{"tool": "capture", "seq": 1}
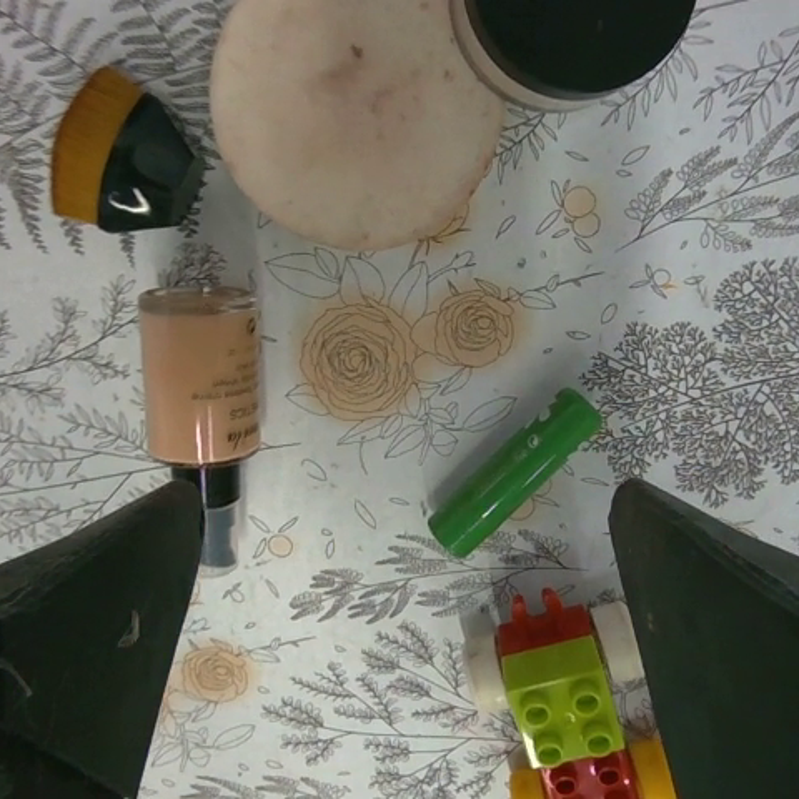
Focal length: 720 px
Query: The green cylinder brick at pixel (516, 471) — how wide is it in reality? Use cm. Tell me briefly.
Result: 1.9 cm
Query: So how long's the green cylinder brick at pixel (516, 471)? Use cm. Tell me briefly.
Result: Somewhere around 6.9 cm.
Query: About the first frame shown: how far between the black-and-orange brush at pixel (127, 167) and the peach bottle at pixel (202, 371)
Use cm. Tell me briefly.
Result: Approximately 6.4 cm.
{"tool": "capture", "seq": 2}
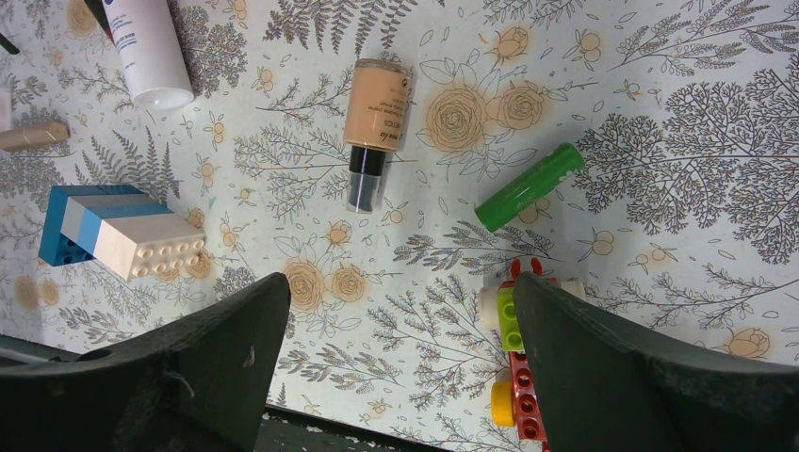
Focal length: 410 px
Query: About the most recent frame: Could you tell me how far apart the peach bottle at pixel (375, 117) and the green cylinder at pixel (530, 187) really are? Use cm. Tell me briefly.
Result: Approximately 10.3 cm.
